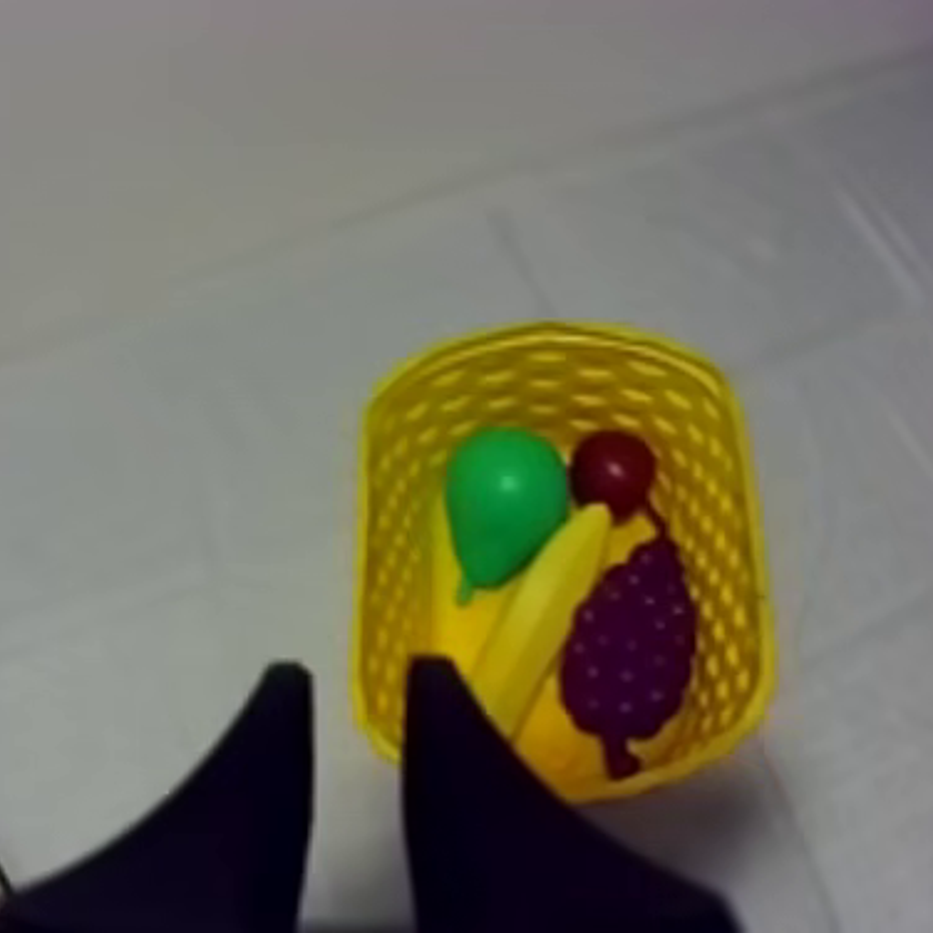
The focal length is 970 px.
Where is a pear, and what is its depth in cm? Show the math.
Position in the image: (502, 497)
Endpoints: (506, 428), (506, 581)
Apparent span = 581 − 428 = 153 px
True span ≈ 7.7 cm
Depth = focal length × true span / apparent span = 970 × 7.7 / 153 = 48.8 cm
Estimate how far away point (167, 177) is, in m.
0.551
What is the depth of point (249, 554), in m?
0.528
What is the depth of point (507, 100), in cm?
58.3
